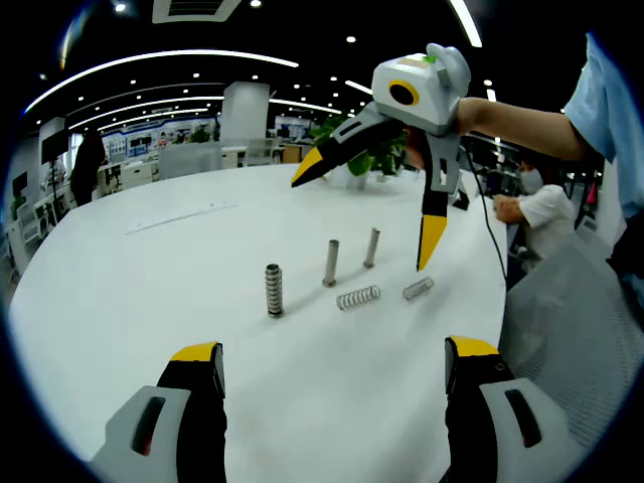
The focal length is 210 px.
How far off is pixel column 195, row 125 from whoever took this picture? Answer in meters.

Around 4.24 m.

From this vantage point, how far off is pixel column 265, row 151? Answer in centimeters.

291 cm or so.

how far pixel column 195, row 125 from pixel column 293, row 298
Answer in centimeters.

Around 630 cm, point to point.

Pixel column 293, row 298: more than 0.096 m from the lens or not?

yes

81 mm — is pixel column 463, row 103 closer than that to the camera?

no

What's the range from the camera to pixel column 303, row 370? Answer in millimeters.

The camera is 156 mm from pixel column 303, row 370.

